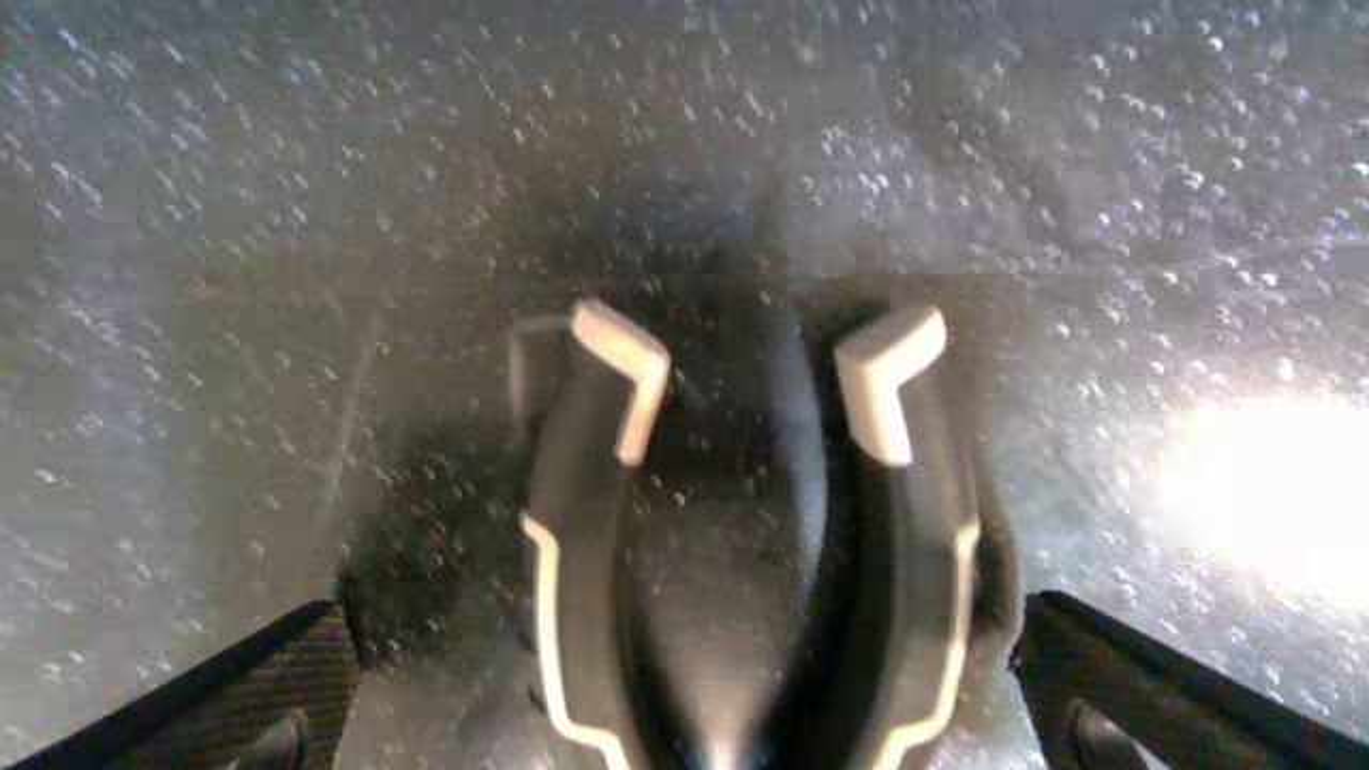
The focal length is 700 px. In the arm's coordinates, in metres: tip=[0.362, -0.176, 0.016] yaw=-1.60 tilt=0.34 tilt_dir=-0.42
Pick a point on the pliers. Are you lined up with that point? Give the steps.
Pliers: at (589, 493)
Where the gripper would land: (670, 635)
Offset right in the picture ≈ -0.011 m
Offset up in the picture ≈ 0.026 m
Picture right, in the arm's axes = (cos(yaw), sin(yaw)) = (cos(-1.60), sin(-1.60)) = (-0.029, -1.000)
Picture up, in the arm's axes = (-sin(yaw), cos(yaw)) = (1.000, -0.029)
Move = offset right × picture right + offset up × picture up = -0.011 × (-0.029, -1.000) + 0.026 × (1.000, -0.029) = (0.026, 0.010) m
New position = tip + move = (0.362, -0.176) + (0.026, 0.010) = (0.388, -0.166) m
Length of the move = √(0.026² + 0.010²) = 0.028 m
Lined up (within 0.02 m)? 0.028 ≥ 0.02, so no
